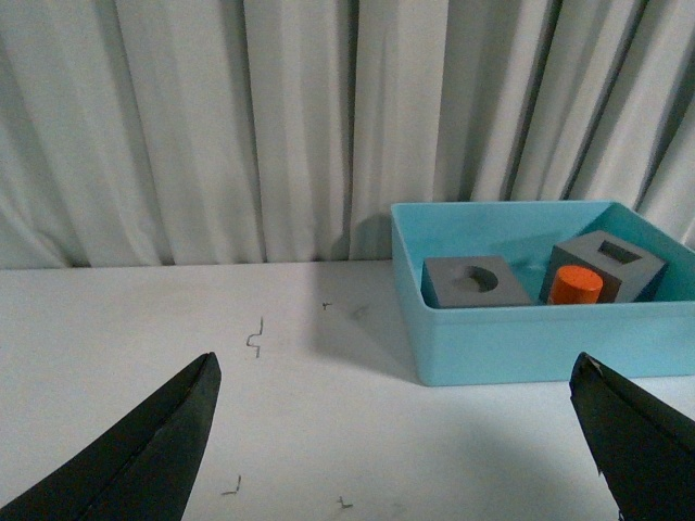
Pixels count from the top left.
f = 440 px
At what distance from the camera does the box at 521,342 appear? 40.0 centimetres or so.
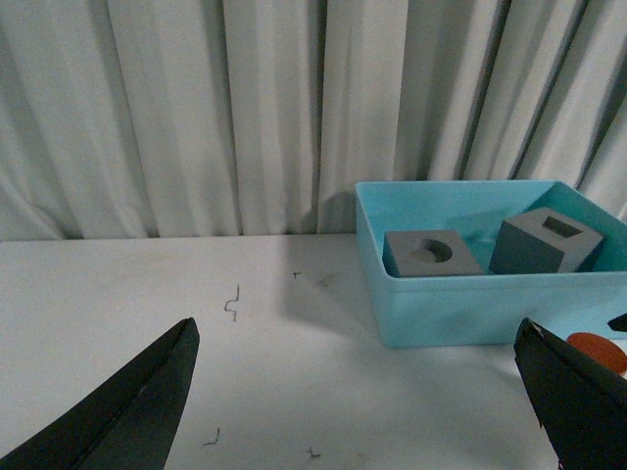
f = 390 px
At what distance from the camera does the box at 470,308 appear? 39.9 centimetres or so.
